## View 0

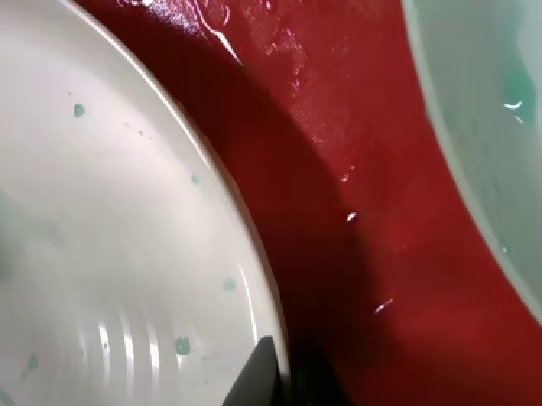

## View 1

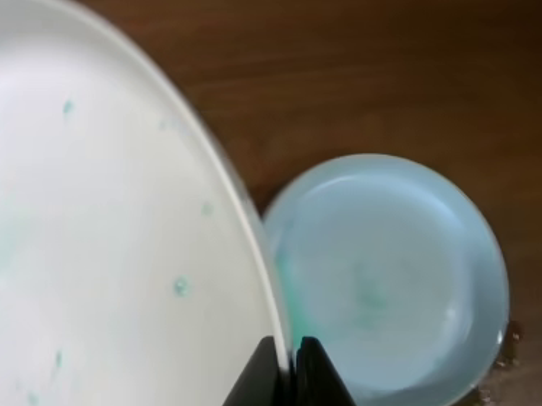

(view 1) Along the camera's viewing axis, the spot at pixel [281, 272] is 326 mm out.
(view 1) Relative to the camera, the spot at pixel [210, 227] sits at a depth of 96 mm.
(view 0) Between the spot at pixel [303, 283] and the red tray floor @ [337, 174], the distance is 24 mm.
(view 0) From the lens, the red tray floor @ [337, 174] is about 89 mm away.
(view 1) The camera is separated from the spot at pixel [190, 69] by 379 mm.
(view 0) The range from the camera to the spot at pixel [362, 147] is 86 mm.
